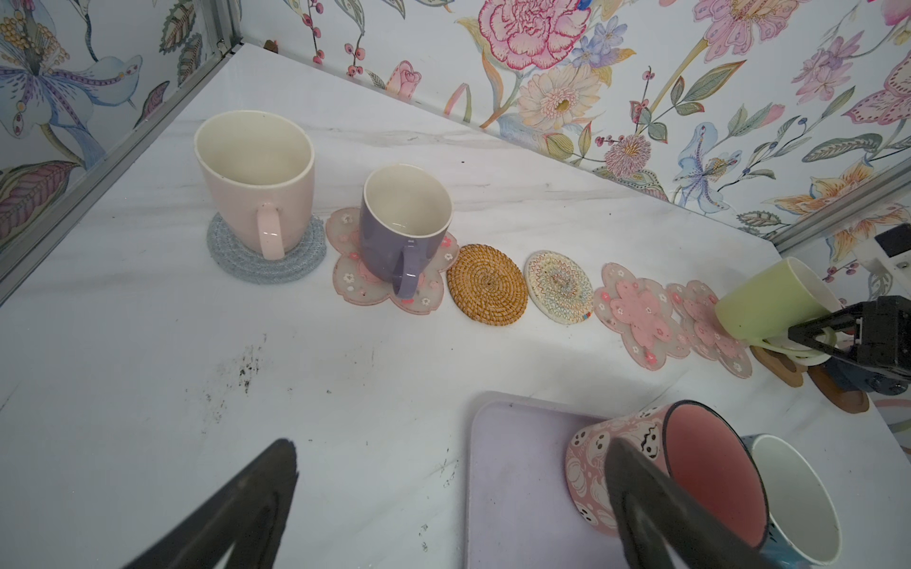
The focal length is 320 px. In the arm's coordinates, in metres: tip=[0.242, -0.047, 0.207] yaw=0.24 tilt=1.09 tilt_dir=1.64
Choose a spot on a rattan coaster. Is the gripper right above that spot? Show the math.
Rattan coaster: pixel (488, 289)
Going straight down, the gripper lands at: (369, 494)
Offset right in the picture ~ 0.115 m
Offset up in the picture ~ 0.196 m
Picture right, in the arm's axes = (cos(yaw), sin(yaw)) = (cos(0.24), sin(0.24)) = (0.971, 0.238)
Picture up, in the arm's axes = (-sin(yaw), cos(yaw)) = (-0.238, 0.971)
Move = offset right * picture right + offset up * picture up = 0.115 * (0.971, 0.238) + 0.196 * (-0.238, 0.971) = (0.065, 0.218) m
Goal = tip + move = (0.242, -0.047) + (0.065, 0.218) = (0.307, 0.171) m
Length of the move = sqrt(0.065**2 + 0.218**2) = 0.227 m
Lined up (within 0.02 m)? 0.227 >= 0.02, so no
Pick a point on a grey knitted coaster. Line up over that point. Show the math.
Grey knitted coaster: pixel (238, 259)
Going straight down, the gripper lands at: (369, 494)
Offset right in the picture ~ -0.146 m
Offset up in the picture ~ 0.176 m
Picture right, in the arm's axes = (cos(yaw), sin(yaw)) = (cos(0.24), sin(0.24)) = (0.971, 0.238)
Picture up, in the arm's axes = (-sin(yaw), cos(yaw)) = (-0.238, 0.971)
Move = offset right * picture right + offset up * picture up = -0.146 * (0.971, 0.238) + 0.176 * (-0.238, 0.971) = (-0.184, 0.136) m
Goal = tip + move = (0.242, -0.047) + (-0.184, 0.136) = (0.058, 0.089) m
Length of the move = sqrt((-0.184)**2 + 0.136**2) = 0.229 m
Already lined up (within 0.02 m)? 0.229 >= 0.02, so no
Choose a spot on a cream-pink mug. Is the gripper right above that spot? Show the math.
Cream-pink mug: pixel (254, 151)
Going straight down, the gripper lands at: (369, 494)
Offset right in the picture ~ -0.139 m
Offset up in the picture ~ 0.234 m
Picture right, in the arm's axes = (cos(yaw), sin(yaw)) = (cos(0.24), sin(0.24)) = (0.971, 0.238)
Picture up, in the arm's axes = (-sin(yaw), cos(yaw)) = (-0.238, 0.971)
Move = offset right * picture right + offset up * picture up = -0.139 * (0.971, 0.238) + 0.234 * (-0.238, 0.971) = (-0.191, 0.194) m
Goal = tip + move = (0.242, -0.047) + (-0.191, 0.194) = (0.051, 0.147) m
Length of the move = sqrt((-0.191)**2 + 0.194**2) = 0.272 m
Lined up (within 0.02 m)? 0.272 >= 0.02, so no
